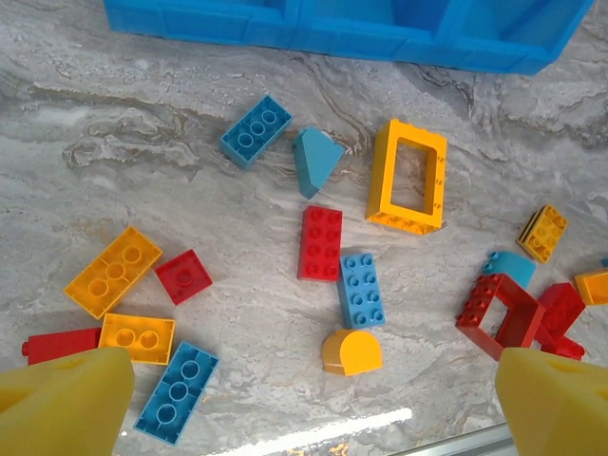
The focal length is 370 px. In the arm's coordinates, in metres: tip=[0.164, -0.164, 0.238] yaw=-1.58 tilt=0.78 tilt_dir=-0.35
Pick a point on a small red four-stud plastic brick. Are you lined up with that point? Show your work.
Small red four-stud plastic brick: pixel (184, 277)
Spot straight below the gripper: (225, 344)
Offset right in the image ≈ -0.035 m
Offset up in the image ≈ 0.049 m
Image right, in the arm's axes = (cos(yaw), sin(yaw)) = (cos(-1.58), sin(-1.58)) = (-0.009, -1.000)
Image up, in the arm's axes = (-sin(yaw), cos(yaw)) = (1.000, -0.009)
Move = offset right × image right + offset up × image up = -0.035 × (-0.009, -1.000) + 0.049 × (1.000, -0.009) = (0.049, 0.035) m
Goal = tip + move = (0.164, -0.164) + (0.049, 0.035) = (0.213, -0.129) m
Distance to move = √(0.049² + 0.035²) = 0.060 m
Lined up (within 0.02 m)? 0.060 ≥ 0.02, so no
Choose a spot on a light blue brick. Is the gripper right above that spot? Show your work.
Light blue brick: pixel (359, 296)
Spot straight below the gripper: (225, 344)
Offset right in the image ≈ 0.107 m
Offset up in the image ≈ 0.039 m
Image right, in the arm's axes = (cos(yaw), sin(yaw)) = (cos(-1.58), sin(-1.58)) = (-0.009, -1.000)
Image up, in the arm's axes = (-sin(yaw), cos(yaw)) = (1.000, -0.009)
Move = offset right × image right + offset up × image up = 0.107 × (-0.009, -1.000) + 0.039 × (1.000, -0.009) = (0.038, -0.107) m
Goal = tip + move = (0.164, -0.164) + (0.038, -0.107) = (0.202, -0.271) m
Distance to move = √(0.038² + (-0.107)²) = 0.114 m
Lined up (within 0.02 m)? 0.114 ≥ 0.02, so no
